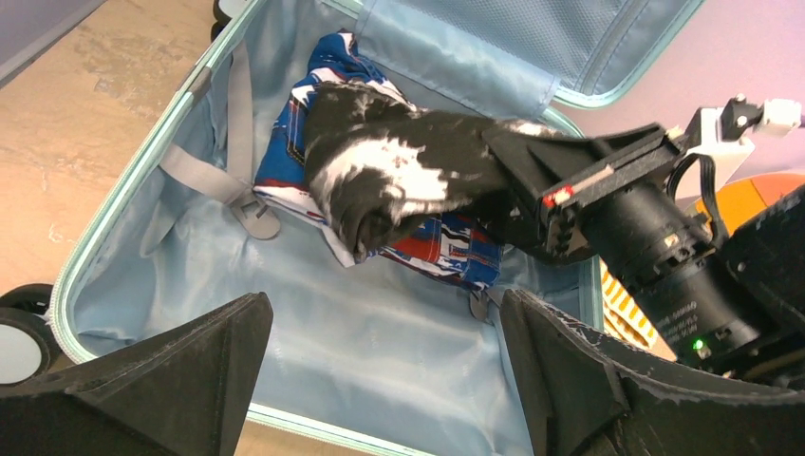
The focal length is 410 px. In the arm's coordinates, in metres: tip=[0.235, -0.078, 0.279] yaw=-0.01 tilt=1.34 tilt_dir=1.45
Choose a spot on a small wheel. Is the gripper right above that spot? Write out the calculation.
Small wheel: pixel (28, 347)
Going straight down, the gripper lands at: (269, 385)
Error right in the image ≈ -0.159 m
Error up in the image ≈ 0.008 m
Image right, in the arm's axes = (cos(yaw), sin(yaw)) = (cos(-0.01), sin(-0.01)) = (1.000, -0.010)
Image up, in the arm's axes = (-sin(yaw), cos(yaw)) = (0.010, 1.000)
Move = error right × image right + error up × image up = -0.159 × (1.000, -0.010) + 0.008 × (0.010, 1.000) = (-0.159, 0.010) m
New position = tip + move = (0.235, -0.078) + (-0.159, 0.010) = (0.076, -0.068) m
Length of the move = √((-0.159)² + 0.010²) = 0.159 m
Lined up (within 0.02 m)? 0.159 ≥ 0.02, so no
